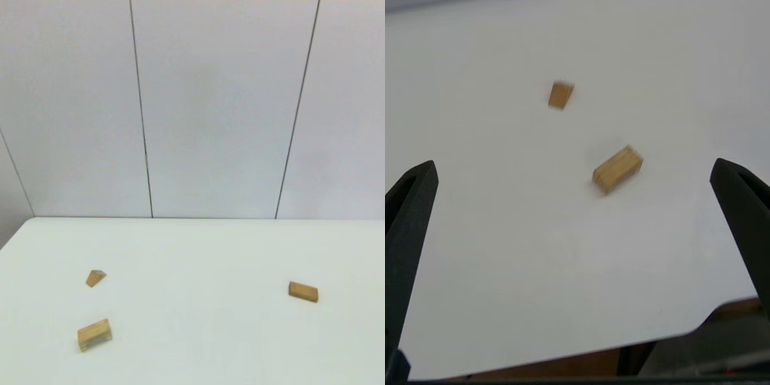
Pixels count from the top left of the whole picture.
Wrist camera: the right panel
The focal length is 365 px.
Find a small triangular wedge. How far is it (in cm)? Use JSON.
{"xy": [560, 95], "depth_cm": 53.8}
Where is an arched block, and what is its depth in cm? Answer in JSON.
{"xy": [617, 169], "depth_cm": 46.4}
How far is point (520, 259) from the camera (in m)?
0.456
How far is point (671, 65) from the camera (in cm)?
56.1
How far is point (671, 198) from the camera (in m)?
0.477
